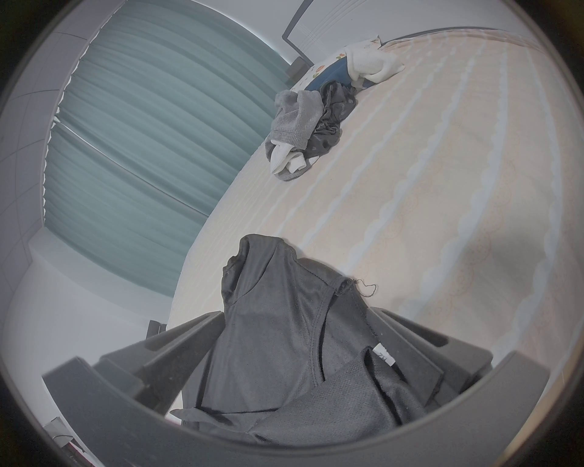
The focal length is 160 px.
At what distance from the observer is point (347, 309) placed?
13.7 centimetres

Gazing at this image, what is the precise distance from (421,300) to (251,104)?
158.8 centimetres

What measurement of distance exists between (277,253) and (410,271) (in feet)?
0.579

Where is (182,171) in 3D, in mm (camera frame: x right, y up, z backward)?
(-999, 570, -1216)

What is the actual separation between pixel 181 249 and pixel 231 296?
1.814m

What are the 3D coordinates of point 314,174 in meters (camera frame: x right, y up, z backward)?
(0.045, 0.114, -0.293)

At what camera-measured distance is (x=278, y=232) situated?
0.292 meters

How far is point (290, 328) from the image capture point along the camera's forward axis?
0.167 m

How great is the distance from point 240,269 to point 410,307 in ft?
0.974

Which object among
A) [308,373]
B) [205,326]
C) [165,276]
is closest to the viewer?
[205,326]

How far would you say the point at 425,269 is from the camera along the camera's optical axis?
0.103m

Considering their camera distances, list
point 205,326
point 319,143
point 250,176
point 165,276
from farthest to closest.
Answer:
1. point 165,276
2. point 250,176
3. point 319,143
4. point 205,326

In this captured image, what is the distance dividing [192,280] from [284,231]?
73.3 cm

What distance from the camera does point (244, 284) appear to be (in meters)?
0.284

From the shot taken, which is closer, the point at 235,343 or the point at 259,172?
the point at 235,343

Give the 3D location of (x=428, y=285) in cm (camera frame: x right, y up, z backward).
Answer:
(10.7, -4.1, -9.6)

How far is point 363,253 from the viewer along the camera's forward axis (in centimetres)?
15.4

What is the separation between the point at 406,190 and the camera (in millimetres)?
144

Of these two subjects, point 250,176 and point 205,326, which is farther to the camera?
point 250,176

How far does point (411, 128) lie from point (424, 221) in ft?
0.510

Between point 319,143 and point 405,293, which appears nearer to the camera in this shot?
point 405,293

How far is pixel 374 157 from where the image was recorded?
0.197 meters

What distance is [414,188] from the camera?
0.450 ft
